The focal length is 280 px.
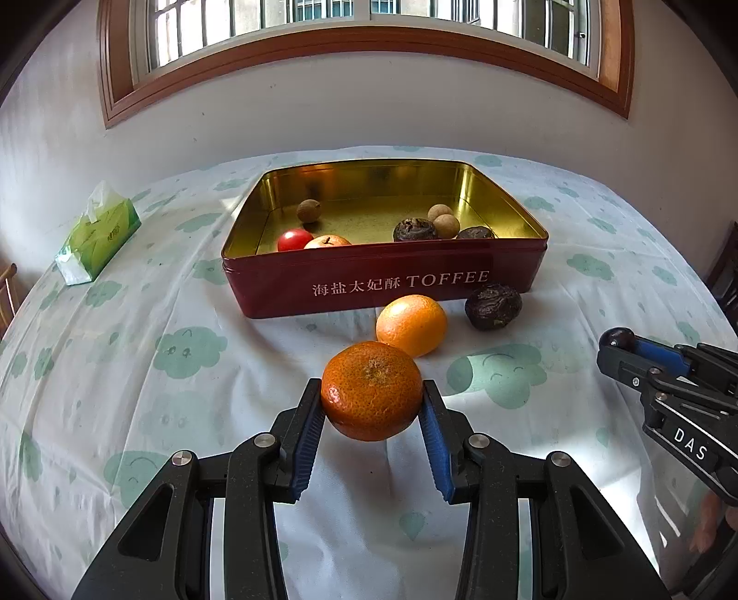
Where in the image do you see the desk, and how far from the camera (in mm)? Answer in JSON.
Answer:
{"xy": [193, 396], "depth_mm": 147}

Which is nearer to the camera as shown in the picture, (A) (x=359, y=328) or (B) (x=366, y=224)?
(A) (x=359, y=328)

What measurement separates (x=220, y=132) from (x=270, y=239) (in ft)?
1.790

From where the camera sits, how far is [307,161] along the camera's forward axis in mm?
440

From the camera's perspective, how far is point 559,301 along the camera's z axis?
8.01 inches

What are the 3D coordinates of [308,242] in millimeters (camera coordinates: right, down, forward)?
(-50, -56, 218)

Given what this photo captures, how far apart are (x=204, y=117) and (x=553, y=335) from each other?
818 mm

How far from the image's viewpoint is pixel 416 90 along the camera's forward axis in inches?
19.37

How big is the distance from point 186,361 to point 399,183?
286mm

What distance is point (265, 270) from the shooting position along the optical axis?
6.48 inches

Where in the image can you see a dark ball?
[619, 338]

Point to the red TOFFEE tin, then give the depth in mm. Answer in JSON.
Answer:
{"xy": [383, 286], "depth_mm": 187}

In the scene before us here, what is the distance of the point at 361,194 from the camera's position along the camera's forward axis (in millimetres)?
315

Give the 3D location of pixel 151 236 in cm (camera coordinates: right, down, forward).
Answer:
(-30.4, -10.5, 29.5)

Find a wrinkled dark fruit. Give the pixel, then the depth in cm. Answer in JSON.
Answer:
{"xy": [493, 306], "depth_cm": 16.5}

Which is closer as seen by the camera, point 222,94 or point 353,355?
point 353,355

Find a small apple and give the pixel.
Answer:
[328,241]

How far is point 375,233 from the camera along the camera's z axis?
267 mm

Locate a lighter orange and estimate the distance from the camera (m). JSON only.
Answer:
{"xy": [411, 325], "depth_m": 0.153}

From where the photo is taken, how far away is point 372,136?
1.891 ft

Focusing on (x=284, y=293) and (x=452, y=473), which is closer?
(x=452, y=473)

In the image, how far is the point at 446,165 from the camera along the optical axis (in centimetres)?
29.5

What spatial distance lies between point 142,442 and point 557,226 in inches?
18.17
